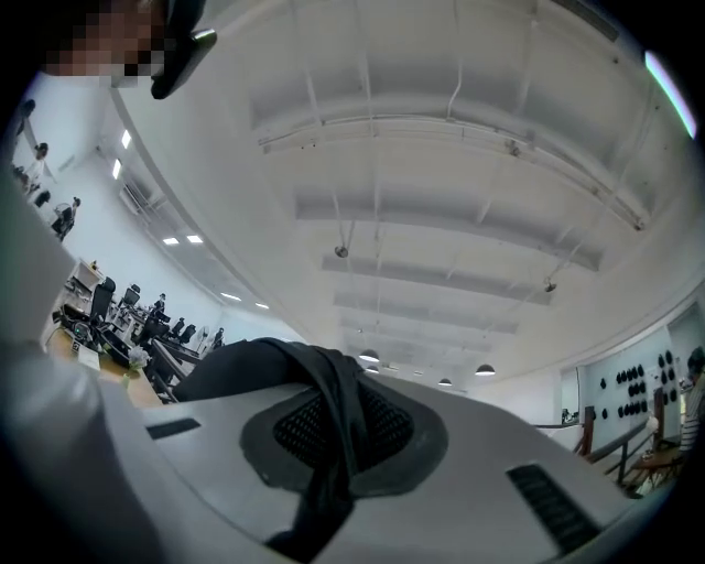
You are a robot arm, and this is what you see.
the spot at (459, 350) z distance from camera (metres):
4.80
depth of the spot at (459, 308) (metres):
3.77
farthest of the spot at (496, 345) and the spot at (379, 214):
spot at (496, 345)
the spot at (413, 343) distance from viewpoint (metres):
5.40
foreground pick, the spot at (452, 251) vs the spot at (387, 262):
spot at (452, 251)
